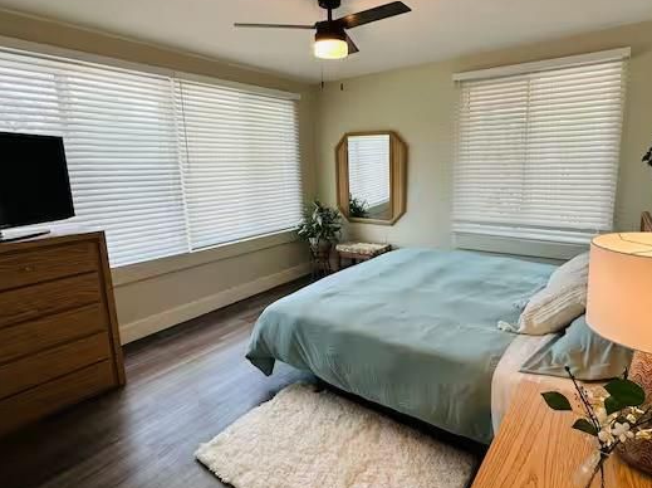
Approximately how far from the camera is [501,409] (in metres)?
1.47

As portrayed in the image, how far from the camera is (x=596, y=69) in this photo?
2660 millimetres

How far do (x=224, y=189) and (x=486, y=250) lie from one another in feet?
9.02

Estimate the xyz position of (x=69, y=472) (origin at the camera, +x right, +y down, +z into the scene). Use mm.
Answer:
(-1190, 1068, 1991)

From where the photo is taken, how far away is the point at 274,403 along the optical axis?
232 cm

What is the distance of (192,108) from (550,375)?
3.49 metres

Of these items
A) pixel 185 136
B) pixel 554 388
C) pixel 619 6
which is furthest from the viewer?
pixel 185 136

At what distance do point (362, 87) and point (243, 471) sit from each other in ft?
12.3

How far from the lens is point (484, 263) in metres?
2.91

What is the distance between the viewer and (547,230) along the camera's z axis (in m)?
3.15

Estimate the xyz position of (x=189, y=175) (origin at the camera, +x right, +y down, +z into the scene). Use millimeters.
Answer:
(-1254, -659, 3602)

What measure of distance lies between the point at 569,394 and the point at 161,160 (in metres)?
3.39

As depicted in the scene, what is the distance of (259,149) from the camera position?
163 inches

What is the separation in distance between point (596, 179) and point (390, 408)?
251cm

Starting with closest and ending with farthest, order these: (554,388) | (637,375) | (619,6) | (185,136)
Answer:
(637,375), (554,388), (619,6), (185,136)

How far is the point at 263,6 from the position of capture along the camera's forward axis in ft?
7.64

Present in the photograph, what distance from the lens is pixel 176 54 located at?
334 centimetres

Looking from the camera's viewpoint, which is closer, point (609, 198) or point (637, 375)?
point (637, 375)

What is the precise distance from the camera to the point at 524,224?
3264 mm

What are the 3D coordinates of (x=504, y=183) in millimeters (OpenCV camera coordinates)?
(1718, -587, 3307)

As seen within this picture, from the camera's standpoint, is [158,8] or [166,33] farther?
[166,33]

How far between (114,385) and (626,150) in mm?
4121

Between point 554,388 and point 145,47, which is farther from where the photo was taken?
point 145,47
